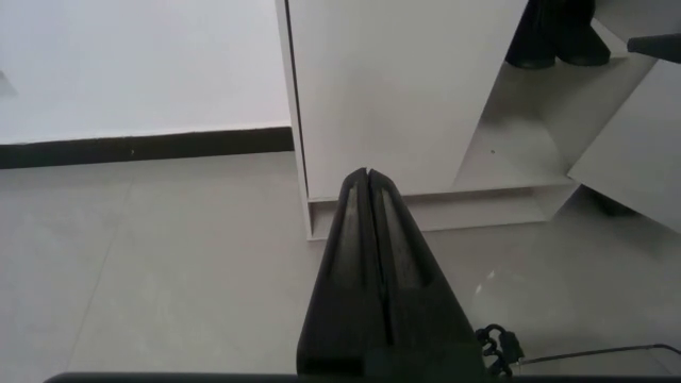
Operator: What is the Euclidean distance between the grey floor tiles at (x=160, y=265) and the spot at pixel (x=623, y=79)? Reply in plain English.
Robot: The grey floor tiles at (x=160, y=265) and the spot at pixel (x=623, y=79) sit about 89.5 centimetres from each other.
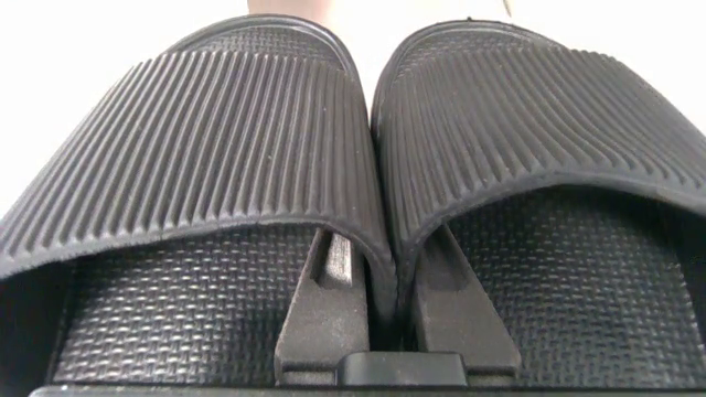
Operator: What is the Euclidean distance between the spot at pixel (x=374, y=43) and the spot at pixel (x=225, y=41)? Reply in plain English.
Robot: The spot at pixel (x=374, y=43) and the spot at pixel (x=225, y=41) sit about 29.4 centimetres from each other.
